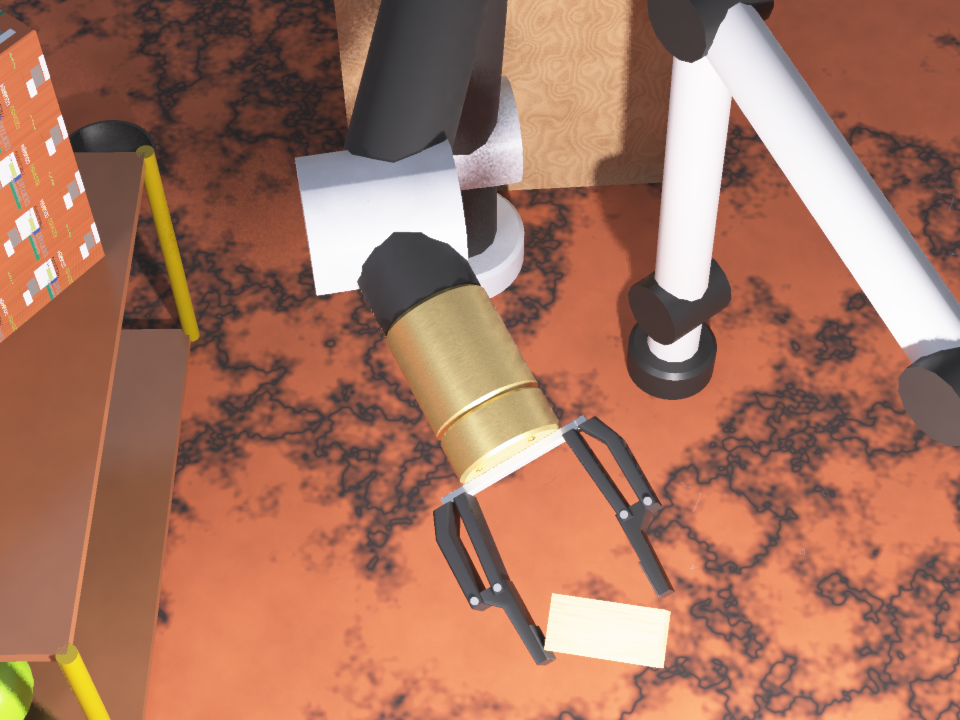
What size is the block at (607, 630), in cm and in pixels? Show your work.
Real size ~ 6.6 cm
Opposite edges: (548, 622), (666, 639)
Size in the image = sqrt((666 - 548)**2 + (639 - 622)**2) = 119 px
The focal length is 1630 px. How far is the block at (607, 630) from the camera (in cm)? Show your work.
Distance = focal length * real size / size in the image = 1630 * 6.6 / 119 = 90.4 cm
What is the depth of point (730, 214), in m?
1.417
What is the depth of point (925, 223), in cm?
140.8
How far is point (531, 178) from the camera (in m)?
1.425
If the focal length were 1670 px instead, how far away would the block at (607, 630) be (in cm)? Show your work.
Distance = focal length * real size / size in the image = 1670 * 6.6 / 119 = 92.6 cm
